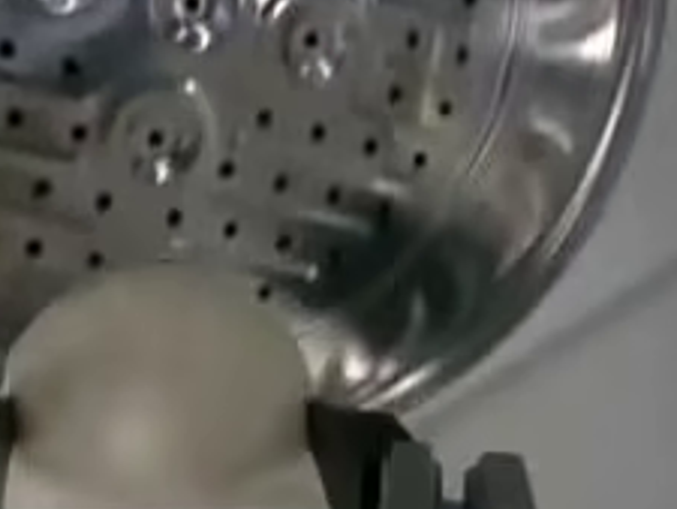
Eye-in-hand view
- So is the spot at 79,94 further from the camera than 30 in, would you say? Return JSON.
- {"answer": false}
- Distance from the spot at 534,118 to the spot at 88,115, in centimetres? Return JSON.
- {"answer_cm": 17.7}
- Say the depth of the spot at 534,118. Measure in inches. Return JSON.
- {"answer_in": 16.3}
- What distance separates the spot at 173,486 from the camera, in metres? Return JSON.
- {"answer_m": 0.222}
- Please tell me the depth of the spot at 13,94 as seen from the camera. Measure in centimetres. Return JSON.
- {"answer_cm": 33.8}
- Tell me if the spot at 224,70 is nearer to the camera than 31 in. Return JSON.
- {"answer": true}
